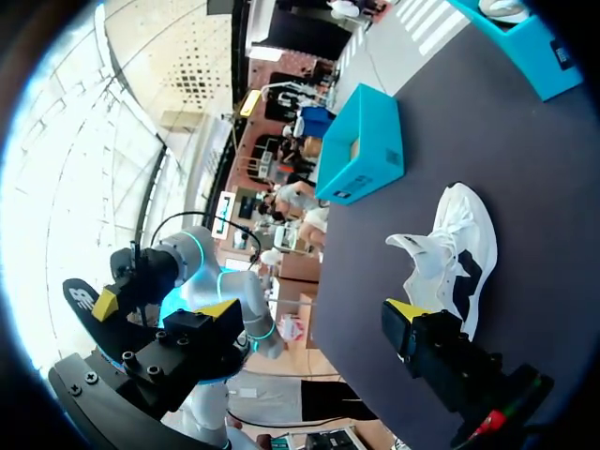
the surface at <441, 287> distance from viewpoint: 19.8 cm.
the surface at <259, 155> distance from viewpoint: 646.1 cm.
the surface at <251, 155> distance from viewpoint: 645.0 cm.
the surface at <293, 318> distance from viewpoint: 224.3 cm.
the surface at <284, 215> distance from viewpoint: 221.9 cm.
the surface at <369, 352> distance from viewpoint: 45.2 cm.
